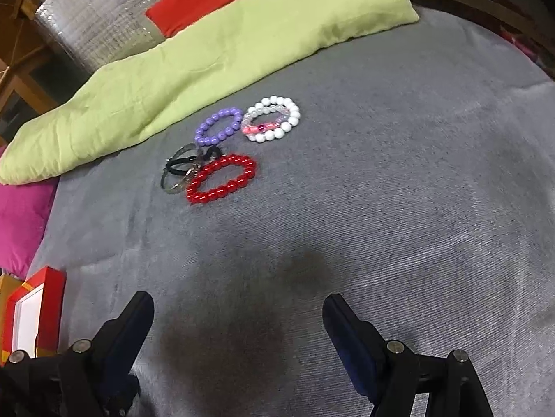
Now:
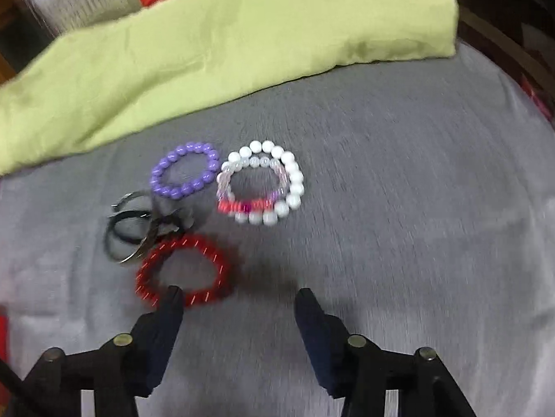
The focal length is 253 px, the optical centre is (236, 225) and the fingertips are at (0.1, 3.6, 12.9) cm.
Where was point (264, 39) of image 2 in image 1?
[263, 39]
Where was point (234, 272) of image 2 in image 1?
[256, 167]
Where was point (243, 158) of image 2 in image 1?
[258, 109]
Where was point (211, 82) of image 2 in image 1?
[230, 75]
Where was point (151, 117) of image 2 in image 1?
[189, 107]
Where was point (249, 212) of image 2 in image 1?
[265, 132]
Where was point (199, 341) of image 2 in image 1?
[234, 214]
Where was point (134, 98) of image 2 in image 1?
[174, 95]
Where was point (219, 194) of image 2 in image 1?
[243, 127]
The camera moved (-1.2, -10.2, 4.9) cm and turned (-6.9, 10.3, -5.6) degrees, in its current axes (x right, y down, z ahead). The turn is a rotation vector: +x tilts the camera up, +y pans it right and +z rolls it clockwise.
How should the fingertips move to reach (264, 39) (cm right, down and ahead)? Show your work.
In image 1: (263, 39)
Lens distortion: too large to triangulate
Depth ≈ 21.1 cm
Right of the camera ≈ 2.9 cm
Down from the camera ≈ -19.3 cm
Offset = (right, down, depth) - fingertips = (2.9, -19.3, 21.1) - (0.1, 3.6, 12.9) = (2.8, -22.9, 8.2) cm
Between the fingers? no
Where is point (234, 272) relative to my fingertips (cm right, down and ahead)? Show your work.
In image 1: (256, 167)
Lens distortion: small
Without the rotation = (256, 167) rotated by (6.9, -10.3, 5.6) degrees = (218, 134)
Parallax in y = 134 - 272 = -138 px
Pixels from centre = 134 - 225 = -91 px
Depth = (focal length · move down - pixels from centre · move ahead) / parallax = (253 · (-10.2) - (-91) · 4.9) / (-138) = (-2580.6 - (-445.9)) / (-138) = -2134.7 / (-138) = 15.5 cm
Right of the camera = (x - centre x) · depth / focal length = (234 - 236) · 15.5 / 253 = -0.1 cm
Down from the camera = (y - centre y) · depth / focal length = (272 - 225) · 15.5 / 253 = 2.9 cm
Offset = (right, down, depth) - fingertips = (-0.1, 2.9, 15.5) - (0.1, 3.6, 12.9) = (-0.2, -0.7, 2.6) cm
Between the fingers? no
